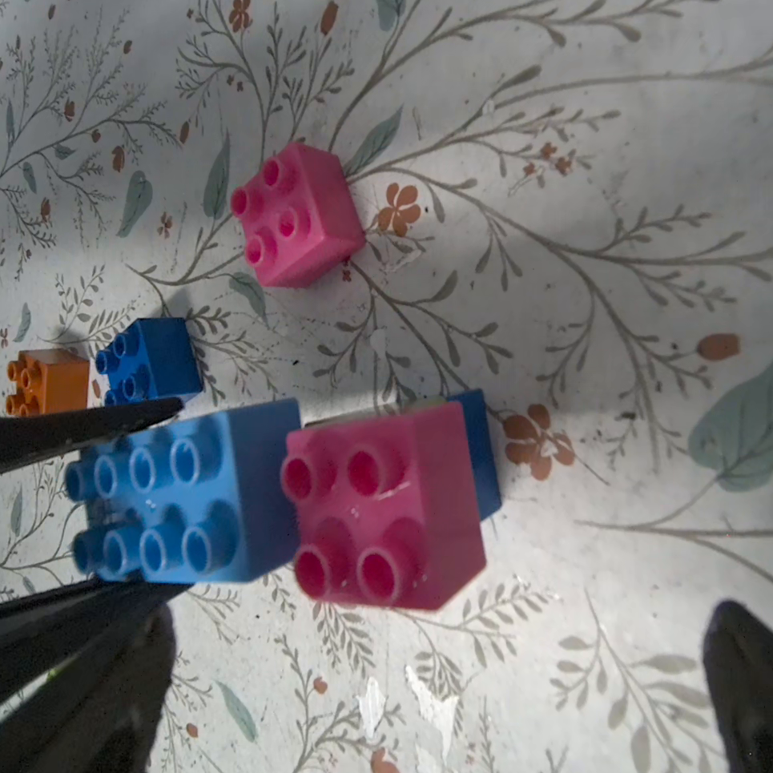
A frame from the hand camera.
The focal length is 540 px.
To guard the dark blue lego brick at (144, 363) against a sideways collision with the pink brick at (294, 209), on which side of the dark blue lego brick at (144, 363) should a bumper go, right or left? right
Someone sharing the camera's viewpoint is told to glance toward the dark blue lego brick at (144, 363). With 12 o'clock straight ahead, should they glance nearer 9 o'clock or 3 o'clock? 9 o'clock
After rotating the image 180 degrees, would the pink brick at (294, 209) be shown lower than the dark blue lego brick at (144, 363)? yes
